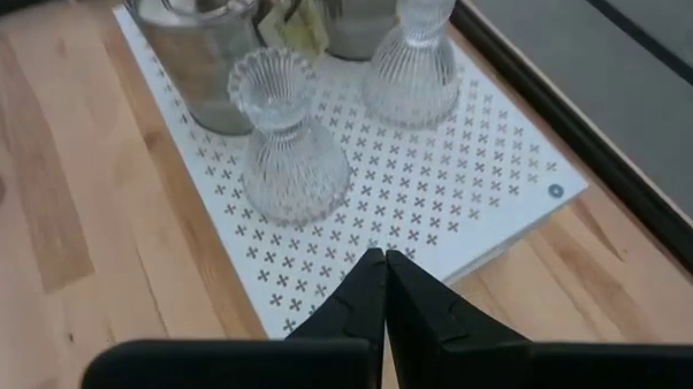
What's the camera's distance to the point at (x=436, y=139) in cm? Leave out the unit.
25.3
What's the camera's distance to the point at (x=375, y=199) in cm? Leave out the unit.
23.6
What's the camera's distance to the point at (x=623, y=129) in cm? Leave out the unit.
140.4
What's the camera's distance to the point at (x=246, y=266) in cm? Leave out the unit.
21.8
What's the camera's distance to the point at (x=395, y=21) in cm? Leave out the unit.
26.1
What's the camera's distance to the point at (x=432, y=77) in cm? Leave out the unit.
23.4
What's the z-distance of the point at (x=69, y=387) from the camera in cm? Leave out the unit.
31.3
